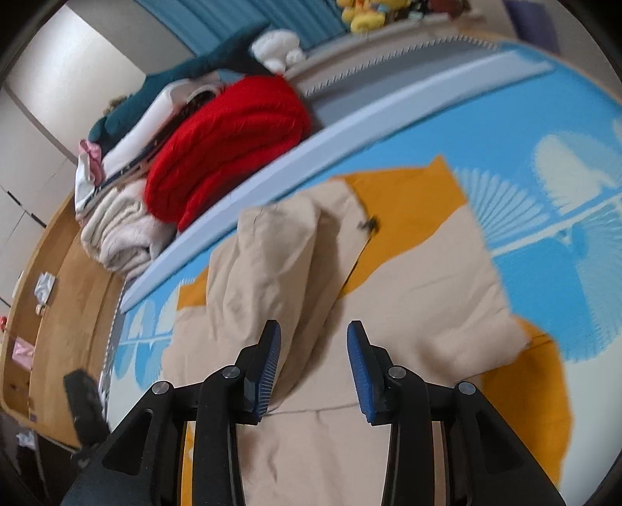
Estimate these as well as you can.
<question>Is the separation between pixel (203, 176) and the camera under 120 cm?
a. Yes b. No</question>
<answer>a.</answer>
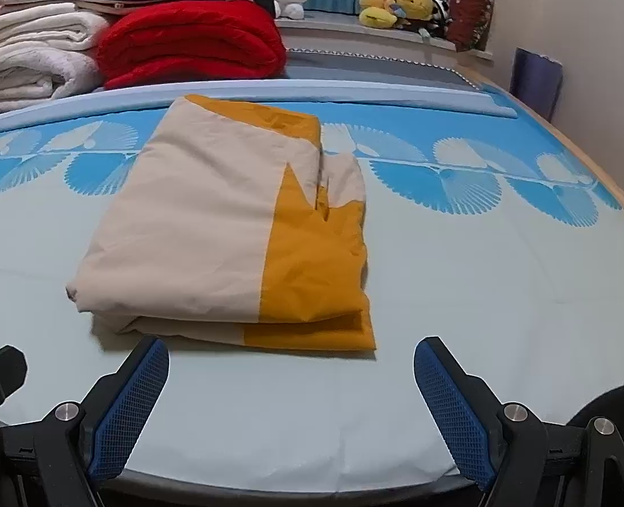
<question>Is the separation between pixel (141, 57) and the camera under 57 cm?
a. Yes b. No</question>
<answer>b.</answer>
